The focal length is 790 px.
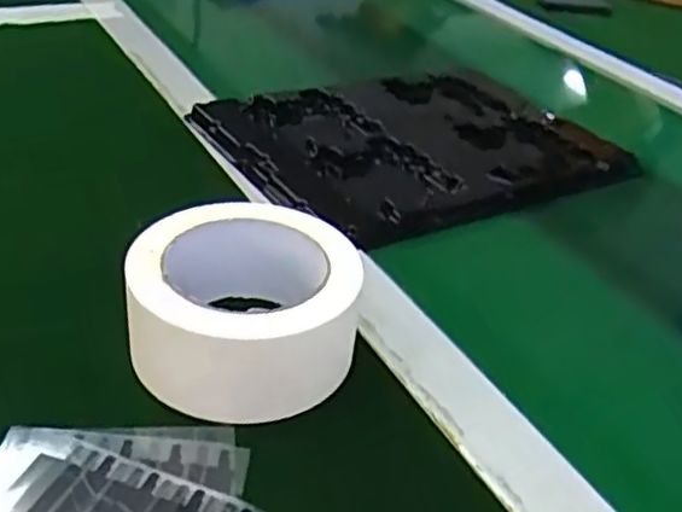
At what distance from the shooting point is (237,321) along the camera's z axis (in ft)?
1.175

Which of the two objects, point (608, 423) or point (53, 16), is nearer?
point (608, 423)

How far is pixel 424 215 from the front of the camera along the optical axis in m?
0.541

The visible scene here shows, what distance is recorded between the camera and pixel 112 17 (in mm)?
866

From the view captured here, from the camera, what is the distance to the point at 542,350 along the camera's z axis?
555 mm

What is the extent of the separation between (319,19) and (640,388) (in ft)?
3.948

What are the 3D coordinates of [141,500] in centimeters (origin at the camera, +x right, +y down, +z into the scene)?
(-8.2, 10.1, 32.8)

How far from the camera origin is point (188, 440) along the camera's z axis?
36.1 cm

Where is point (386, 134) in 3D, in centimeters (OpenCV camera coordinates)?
(3.7, -9.9, 64.4)

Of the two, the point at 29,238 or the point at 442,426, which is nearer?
the point at 442,426

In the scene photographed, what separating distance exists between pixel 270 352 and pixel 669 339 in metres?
0.323

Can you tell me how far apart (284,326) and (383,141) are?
302mm

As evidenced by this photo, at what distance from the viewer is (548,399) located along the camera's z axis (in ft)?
1.809

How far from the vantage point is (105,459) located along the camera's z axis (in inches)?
13.53

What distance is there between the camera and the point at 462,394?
0.391 meters

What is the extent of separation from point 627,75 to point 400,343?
0.532m

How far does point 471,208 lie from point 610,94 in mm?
881

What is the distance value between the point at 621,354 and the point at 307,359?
28.0cm

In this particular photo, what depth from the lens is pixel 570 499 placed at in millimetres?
346

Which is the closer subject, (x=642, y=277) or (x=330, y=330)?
(x=330, y=330)

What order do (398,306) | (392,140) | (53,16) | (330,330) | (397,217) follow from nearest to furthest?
(330,330) < (398,306) < (397,217) < (392,140) < (53,16)

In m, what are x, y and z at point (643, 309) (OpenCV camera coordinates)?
(0.214, 0.038, 0.556)

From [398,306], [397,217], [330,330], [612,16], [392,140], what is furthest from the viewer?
[612,16]
